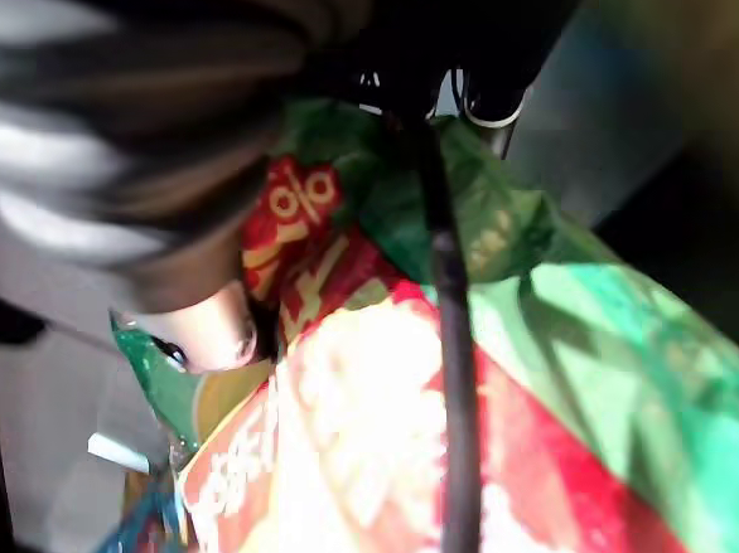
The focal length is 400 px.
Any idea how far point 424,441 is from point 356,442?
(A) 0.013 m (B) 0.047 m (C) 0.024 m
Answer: A
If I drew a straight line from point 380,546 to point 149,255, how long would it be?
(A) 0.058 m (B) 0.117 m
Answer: A
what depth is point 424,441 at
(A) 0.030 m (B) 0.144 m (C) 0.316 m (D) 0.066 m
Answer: D
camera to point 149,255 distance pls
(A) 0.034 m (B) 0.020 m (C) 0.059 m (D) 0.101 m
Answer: C
